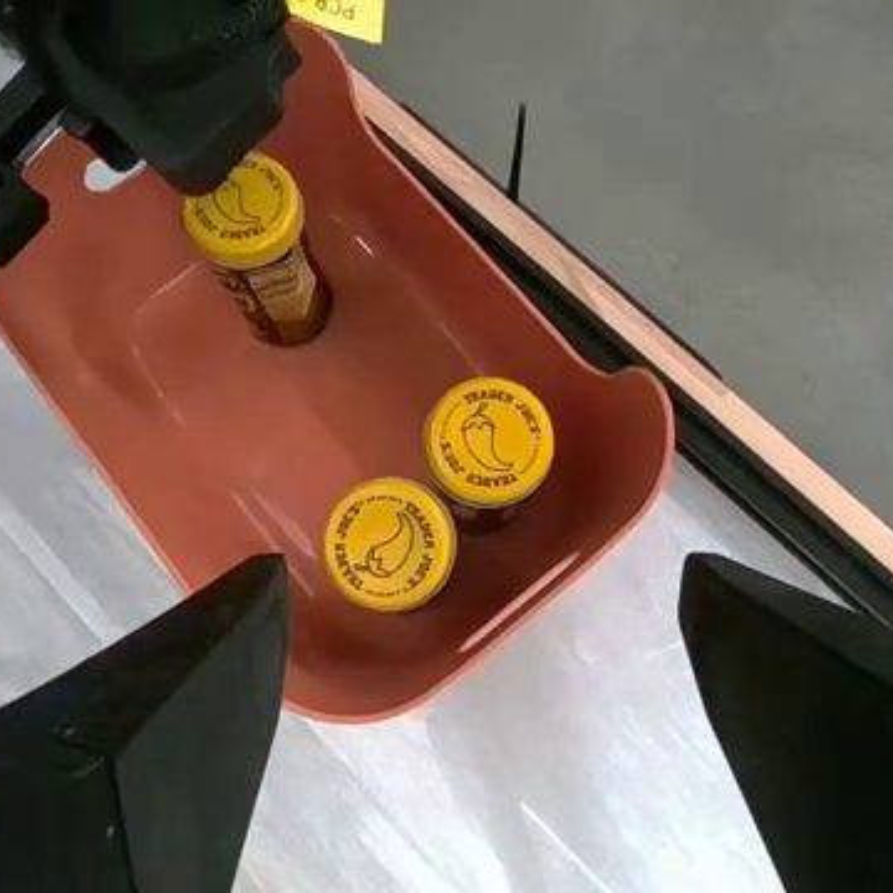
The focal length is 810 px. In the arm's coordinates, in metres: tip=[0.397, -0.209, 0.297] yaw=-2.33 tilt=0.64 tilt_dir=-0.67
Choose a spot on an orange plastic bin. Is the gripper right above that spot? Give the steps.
Orange plastic bin: pixel (169, 408)
Where the gripper would land: (477, 642)
Offset right in the image ≈ -0.162 m
Offset up in the image ≈ 0.126 m
Image right, in the arm's axes = (cos(yaw), sin(yaw)) = (cos(-2.33), sin(-2.33)) = (-0.688, -0.725)
Image up, in the arm's axes = (-sin(yaw), cos(yaw)) = (0.725, -0.688)
Move = offset right × image right + offset up × image up = -0.162 × (-0.688, -0.725) + 0.126 × (0.725, -0.688) = (0.203, 0.031) m
New position = tip + move = (0.397, -0.209) + (0.203, 0.031) = (0.600, -0.178) m
Length of the move = √(0.203² + 0.031²) = 0.205 m
Lined up (within 0.02 m)? 0.205 ≥ 0.02, so no
